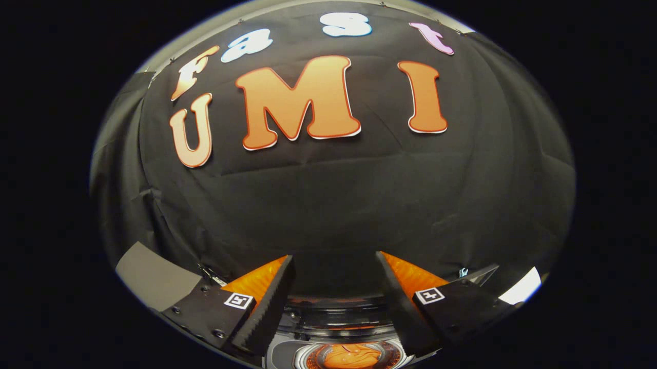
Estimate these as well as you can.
<question>In this picture, how far from the camera is the spot at pixel 246,142? No need to be exact. Reply in plain English.</question>
<answer>The camera sees the spot at pixel 246,142 at a depth of 470 millimeters.</answer>
<question>Measure how far the spot at pixel 243,257 and the black cloth wall seen at 333,205 are from each other. No need to be exact. Reply in plain English.</question>
<answer>The Euclidean distance from the spot at pixel 243,257 to the black cloth wall seen at 333,205 measures 612 millimeters.</answer>
<question>Let me know the depth of the black cloth wall seen at 333,205. No need to be exact. Reply in plain English.</question>
<answer>The distance between the lens and the black cloth wall seen at 333,205 is 551 millimeters.</answer>
